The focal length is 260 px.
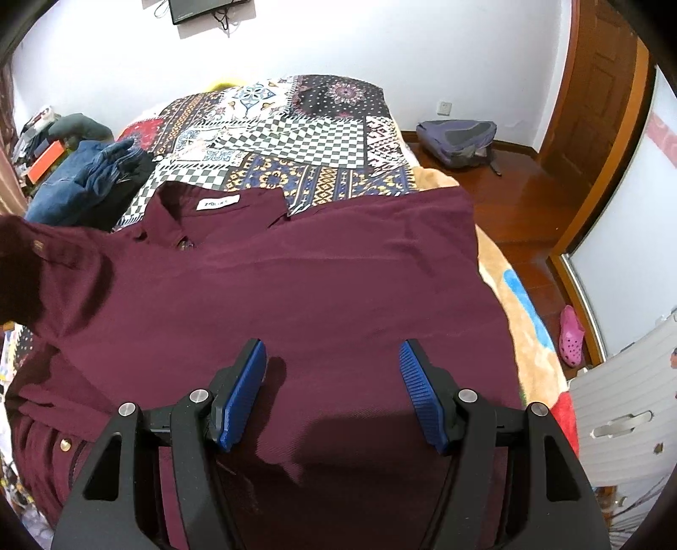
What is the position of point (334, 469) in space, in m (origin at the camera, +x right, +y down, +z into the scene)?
(0.002, 0.080, 0.090)

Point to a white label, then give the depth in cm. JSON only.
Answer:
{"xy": [218, 203], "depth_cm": 31.1}

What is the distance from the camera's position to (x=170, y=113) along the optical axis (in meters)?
0.503

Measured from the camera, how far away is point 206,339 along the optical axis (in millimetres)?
145

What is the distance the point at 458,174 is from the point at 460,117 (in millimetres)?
483

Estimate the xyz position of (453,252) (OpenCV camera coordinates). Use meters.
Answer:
(0.088, -0.020, 0.173)

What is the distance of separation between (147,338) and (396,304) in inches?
6.56

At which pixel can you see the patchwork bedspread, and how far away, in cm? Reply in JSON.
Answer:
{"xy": [296, 140], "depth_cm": 45.0}

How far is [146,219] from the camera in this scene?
0.256 metres

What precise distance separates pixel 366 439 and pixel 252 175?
36.2 cm

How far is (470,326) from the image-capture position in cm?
13.6

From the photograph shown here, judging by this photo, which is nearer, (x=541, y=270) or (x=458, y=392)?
(x=458, y=392)

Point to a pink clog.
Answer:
(571, 336)

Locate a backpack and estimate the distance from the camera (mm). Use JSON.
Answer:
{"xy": [457, 142], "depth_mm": 1081}

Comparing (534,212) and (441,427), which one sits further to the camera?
(534,212)

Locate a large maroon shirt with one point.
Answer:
(296,271)

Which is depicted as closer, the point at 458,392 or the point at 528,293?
the point at 458,392

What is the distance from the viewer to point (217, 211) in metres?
0.300

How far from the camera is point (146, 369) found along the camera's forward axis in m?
0.127

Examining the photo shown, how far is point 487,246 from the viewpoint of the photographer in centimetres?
26.3

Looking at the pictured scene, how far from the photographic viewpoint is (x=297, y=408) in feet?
0.361

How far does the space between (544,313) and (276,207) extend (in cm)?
99.2
